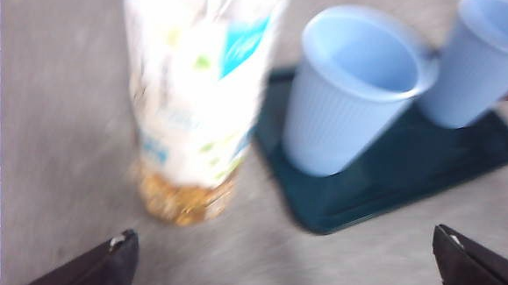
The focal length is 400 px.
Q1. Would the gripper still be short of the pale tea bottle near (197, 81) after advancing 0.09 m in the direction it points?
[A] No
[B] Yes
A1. [A]

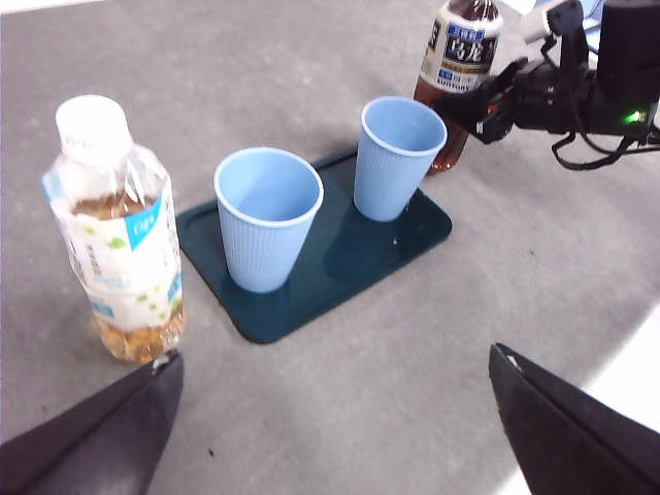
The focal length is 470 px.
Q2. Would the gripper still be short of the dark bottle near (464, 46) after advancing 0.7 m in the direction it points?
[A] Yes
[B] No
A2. [B]

